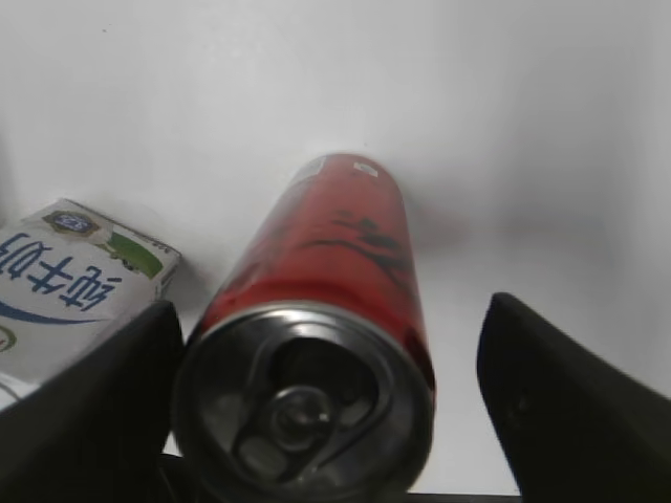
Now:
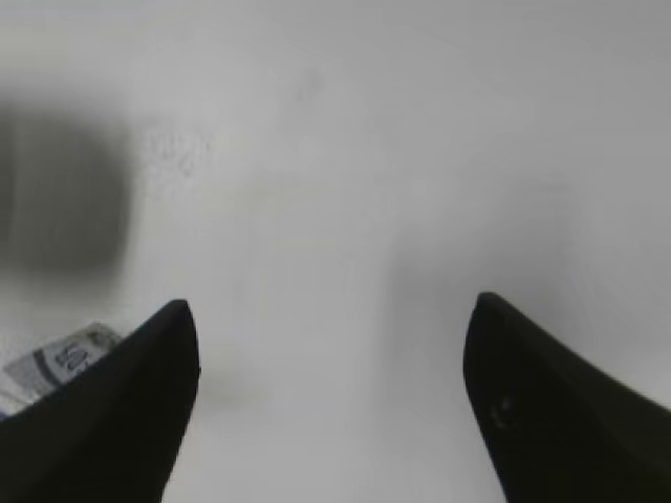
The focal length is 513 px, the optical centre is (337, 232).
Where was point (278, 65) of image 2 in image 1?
out of view
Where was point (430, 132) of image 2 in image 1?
out of view
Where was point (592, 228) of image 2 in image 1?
out of view
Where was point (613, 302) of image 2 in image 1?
out of view
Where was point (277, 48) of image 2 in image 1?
out of view
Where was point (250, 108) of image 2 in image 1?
out of view
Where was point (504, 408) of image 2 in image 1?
on the gripper
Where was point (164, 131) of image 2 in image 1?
out of view
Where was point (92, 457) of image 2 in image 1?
on the gripper
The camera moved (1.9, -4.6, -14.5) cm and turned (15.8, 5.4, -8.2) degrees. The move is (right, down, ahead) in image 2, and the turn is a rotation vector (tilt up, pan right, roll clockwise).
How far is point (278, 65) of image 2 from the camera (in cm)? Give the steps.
Same point in image 1: out of view, so can't triangulate
Depth ≈ 37.0 cm
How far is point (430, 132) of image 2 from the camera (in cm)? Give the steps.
Same point in image 1: out of view, so can't triangulate
Depth ≈ 36.8 cm
